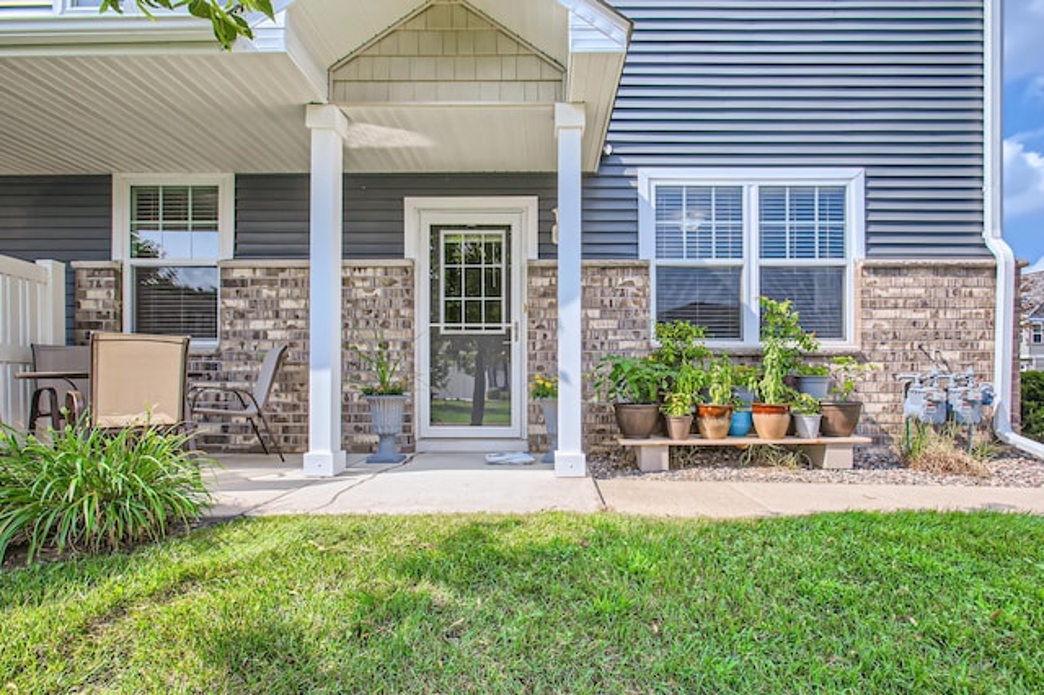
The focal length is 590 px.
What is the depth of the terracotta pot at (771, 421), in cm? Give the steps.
Edges: (752, 420), (790, 420)
True span ≈ 28.0 cm
Apparent span = 790 - 752 = 38 px
Distance from the camera = focal length × true span / apparent span = 590 × 28.0 / 38 = 434.7 cm
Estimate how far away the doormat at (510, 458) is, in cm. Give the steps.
Edges: (484, 458), (535, 458)
True span ≈ 39.5 cm
Apparent span = 535 - 484 = 51 px
Distance from the camera = focal length × true span / apparent span = 590 × 39.5 / 51 = 457.0 cm
